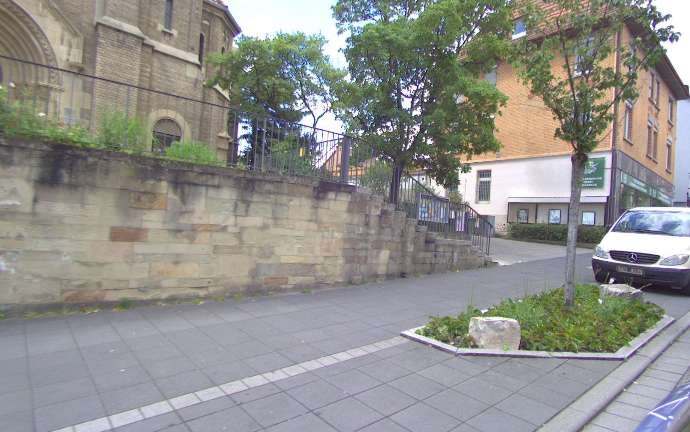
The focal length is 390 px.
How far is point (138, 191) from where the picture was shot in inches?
221

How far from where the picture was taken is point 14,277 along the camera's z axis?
491 centimetres

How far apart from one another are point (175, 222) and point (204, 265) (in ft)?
2.54

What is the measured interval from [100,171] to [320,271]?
382cm

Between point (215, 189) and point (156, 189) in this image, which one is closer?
point (156, 189)

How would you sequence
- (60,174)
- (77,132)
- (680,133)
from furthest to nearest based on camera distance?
(680,133) → (77,132) → (60,174)

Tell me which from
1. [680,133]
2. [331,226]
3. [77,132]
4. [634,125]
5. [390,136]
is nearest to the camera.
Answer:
[77,132]

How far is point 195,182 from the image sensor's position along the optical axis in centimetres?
604

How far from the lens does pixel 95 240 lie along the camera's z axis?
5.37m

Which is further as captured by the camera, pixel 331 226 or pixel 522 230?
pixel 522 230

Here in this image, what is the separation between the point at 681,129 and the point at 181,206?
1505 inches

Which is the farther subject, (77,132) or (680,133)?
(680,133)

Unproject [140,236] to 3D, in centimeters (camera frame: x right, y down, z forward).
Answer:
(-293, 28, 565)

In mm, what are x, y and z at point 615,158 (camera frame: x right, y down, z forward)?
(13170, -2680, 19068)

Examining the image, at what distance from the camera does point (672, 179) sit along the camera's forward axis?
2616 centimetres

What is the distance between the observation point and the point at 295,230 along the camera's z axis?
7005 mm

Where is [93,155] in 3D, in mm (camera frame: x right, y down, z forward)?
(-3413, -784, 5340)

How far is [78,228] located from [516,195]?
21695 mm

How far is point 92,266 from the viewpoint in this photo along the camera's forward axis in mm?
5341

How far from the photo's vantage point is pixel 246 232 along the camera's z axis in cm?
648

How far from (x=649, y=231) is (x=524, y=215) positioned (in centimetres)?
1359

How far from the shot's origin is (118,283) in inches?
217

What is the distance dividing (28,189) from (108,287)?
153cm
